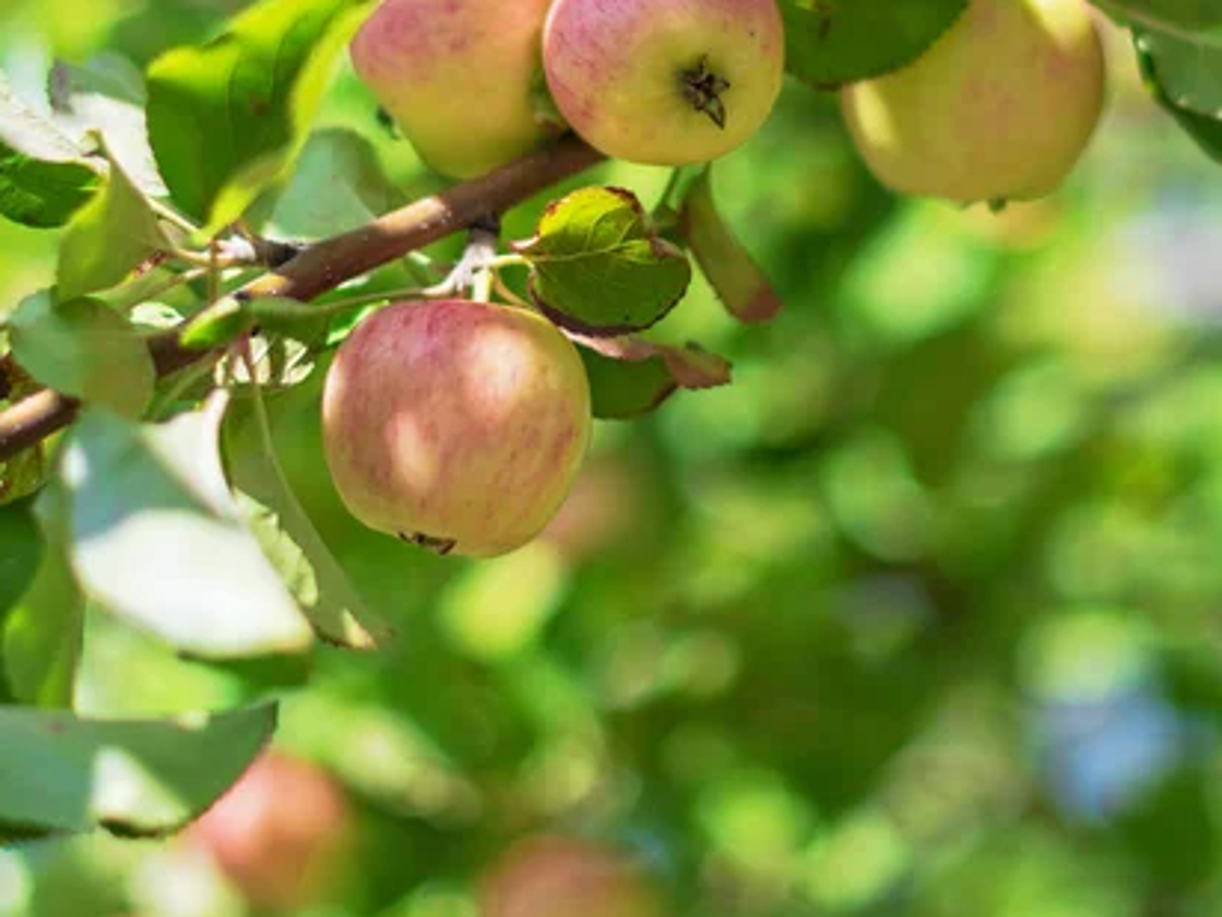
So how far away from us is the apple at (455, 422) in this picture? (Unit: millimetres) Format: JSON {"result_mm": 712}
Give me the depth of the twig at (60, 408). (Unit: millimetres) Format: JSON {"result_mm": 703}
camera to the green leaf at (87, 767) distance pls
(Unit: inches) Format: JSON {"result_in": 25.6}
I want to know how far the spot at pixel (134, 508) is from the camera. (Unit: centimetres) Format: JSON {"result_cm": 62.7}
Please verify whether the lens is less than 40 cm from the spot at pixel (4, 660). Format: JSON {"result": false}
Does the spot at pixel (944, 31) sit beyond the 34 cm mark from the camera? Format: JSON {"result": true}
